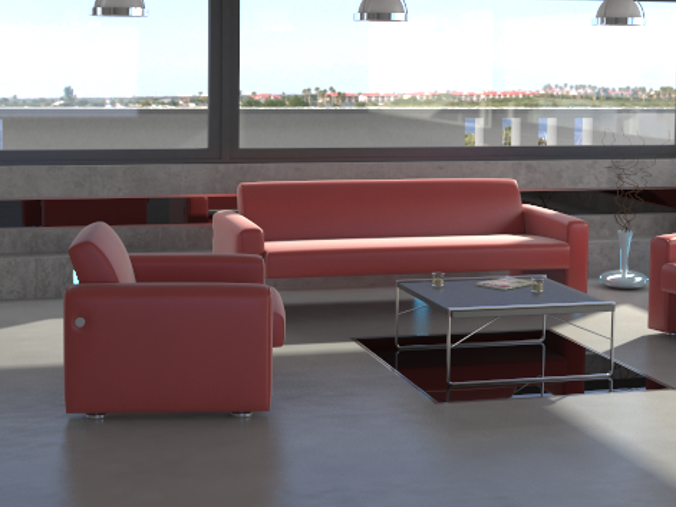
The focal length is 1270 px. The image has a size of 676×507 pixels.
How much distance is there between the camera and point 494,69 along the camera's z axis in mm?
10798

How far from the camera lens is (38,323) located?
8664 millimetres

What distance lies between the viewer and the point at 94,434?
618cm

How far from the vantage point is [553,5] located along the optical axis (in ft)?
35.6

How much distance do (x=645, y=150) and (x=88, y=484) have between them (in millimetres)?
7137

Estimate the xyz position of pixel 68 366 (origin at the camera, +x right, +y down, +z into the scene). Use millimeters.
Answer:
(-1340, 560, 6344)

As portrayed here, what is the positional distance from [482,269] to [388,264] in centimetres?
70

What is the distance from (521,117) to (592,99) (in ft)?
2.22

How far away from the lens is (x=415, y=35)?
416 inches

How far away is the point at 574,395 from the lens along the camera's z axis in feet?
23.1

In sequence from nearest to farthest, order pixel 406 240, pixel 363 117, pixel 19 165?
pixel 406 240
pixel 19 165
pixel 363 117

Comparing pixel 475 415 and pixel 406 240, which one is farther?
pixel 406 240

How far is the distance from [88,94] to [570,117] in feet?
13.6

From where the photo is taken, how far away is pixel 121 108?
32.8 ft

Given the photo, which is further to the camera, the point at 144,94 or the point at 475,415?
the point at 144,94

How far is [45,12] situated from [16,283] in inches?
83.0

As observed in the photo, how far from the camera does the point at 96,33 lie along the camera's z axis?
9.86 m

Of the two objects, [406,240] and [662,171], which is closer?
[406,240]

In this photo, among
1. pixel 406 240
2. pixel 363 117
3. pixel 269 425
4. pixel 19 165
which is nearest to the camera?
pixel 269 425

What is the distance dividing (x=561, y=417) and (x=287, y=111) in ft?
14.8

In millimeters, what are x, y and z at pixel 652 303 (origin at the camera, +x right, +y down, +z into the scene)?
(2088, 329, 8555)

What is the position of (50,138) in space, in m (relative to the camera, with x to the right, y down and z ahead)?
(-2.25, -0.90, 9.89)

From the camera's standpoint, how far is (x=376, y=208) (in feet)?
31.6
